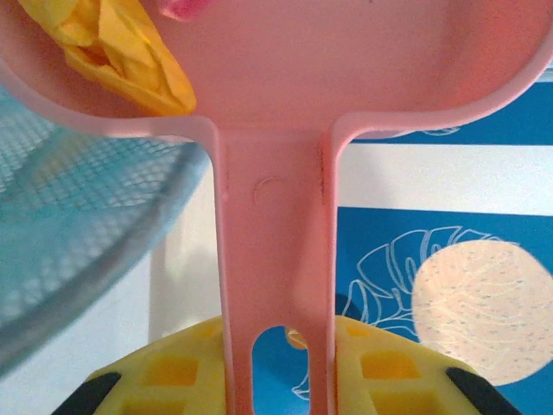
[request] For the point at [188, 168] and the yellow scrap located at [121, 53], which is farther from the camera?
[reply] The point at [188, 168]
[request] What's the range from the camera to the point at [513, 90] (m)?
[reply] About 0.073 metres
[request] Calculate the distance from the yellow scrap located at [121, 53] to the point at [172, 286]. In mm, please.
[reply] About 625 millimetres
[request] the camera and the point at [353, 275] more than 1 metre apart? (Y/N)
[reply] N
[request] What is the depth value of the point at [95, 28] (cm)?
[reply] About 8.9 centimetres
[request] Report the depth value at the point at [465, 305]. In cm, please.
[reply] About 55.7 centimetres
